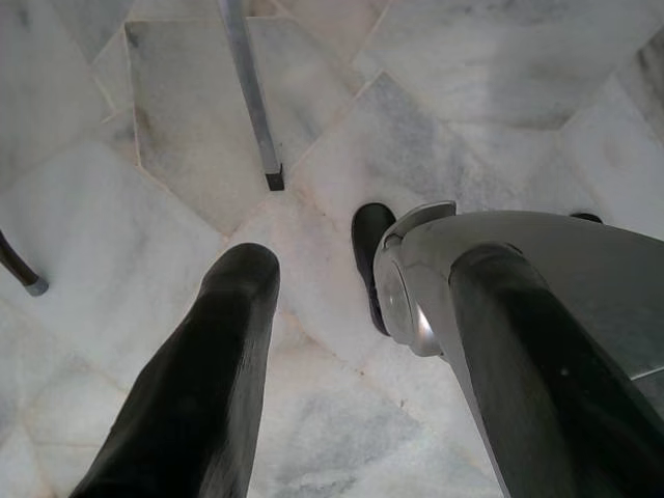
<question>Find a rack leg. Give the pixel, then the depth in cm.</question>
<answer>[250, 94], 44.7 centimeters</answer>
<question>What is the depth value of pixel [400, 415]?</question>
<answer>approx. 61.5 centimeters</answer>
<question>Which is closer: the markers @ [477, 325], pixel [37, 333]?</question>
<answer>markers not visible</answer>
